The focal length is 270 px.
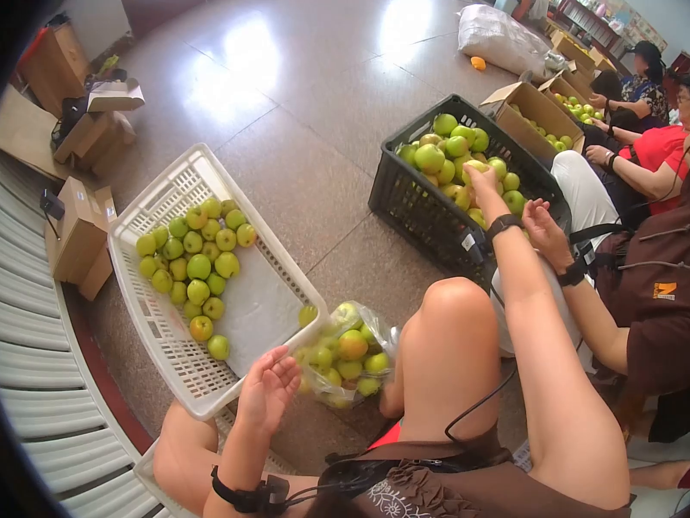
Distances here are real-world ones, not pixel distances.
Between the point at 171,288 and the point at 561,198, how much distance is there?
112.3 cm

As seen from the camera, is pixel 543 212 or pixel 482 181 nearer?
pixel 543 212

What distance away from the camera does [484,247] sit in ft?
1.229

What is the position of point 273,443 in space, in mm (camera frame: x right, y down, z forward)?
(-225, 536, 617)

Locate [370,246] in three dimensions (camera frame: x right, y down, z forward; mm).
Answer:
(73, -36, 776)

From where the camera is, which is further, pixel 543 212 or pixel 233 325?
pixel 233 325

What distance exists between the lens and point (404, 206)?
671 millimetres

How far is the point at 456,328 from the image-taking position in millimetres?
308

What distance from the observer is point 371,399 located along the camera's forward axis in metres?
0.651

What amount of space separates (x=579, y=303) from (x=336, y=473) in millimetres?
485

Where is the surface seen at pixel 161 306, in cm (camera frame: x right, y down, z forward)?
(-47.8, 12.3, 55.6)

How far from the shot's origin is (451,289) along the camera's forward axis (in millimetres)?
319

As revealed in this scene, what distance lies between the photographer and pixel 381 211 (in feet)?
2.562

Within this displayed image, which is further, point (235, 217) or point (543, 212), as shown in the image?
point (235, 217)

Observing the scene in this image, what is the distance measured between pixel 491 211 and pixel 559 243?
13.2cm

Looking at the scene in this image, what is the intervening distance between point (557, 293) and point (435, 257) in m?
0.424

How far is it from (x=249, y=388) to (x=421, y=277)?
604 millimetres

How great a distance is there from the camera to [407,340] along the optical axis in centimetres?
34.6

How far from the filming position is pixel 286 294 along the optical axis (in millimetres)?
724

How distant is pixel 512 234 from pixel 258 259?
2.118 ft

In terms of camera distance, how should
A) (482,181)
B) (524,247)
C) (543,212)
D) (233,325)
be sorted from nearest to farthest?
(524,247), (543,212), (482,181), (233,325)

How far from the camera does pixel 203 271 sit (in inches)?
25.71

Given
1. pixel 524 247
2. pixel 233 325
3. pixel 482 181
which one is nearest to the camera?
pixel 524 247
